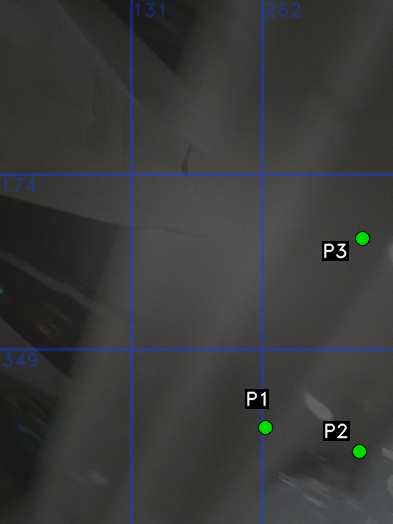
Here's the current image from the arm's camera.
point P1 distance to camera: 48.4 cm.
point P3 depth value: 42.3 cm.
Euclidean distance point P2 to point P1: 8.0 cm.
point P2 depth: 43.3 cm.
